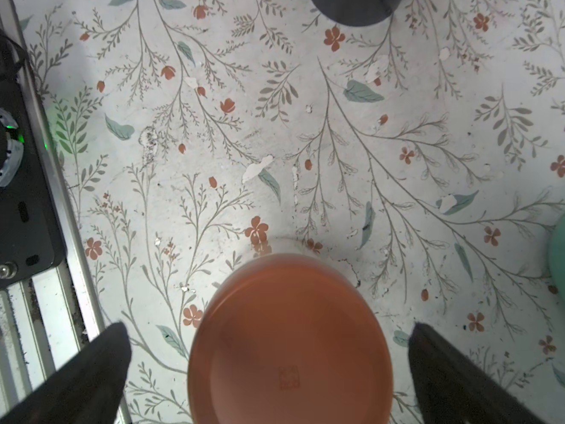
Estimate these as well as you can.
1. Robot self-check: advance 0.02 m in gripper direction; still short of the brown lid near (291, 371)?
no
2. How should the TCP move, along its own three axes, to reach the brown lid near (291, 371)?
right: 0.008 m, down: 0.028 m and forward: 0.008 m
